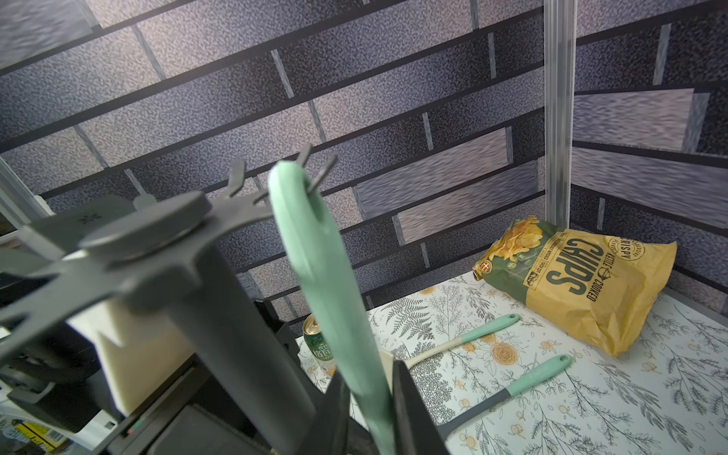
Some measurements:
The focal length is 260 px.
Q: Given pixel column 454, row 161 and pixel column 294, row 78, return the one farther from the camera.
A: pixel column 454, row 161
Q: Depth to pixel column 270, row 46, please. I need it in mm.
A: 426
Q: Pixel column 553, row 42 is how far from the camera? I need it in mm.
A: 481
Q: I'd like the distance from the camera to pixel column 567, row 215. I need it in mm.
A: 620
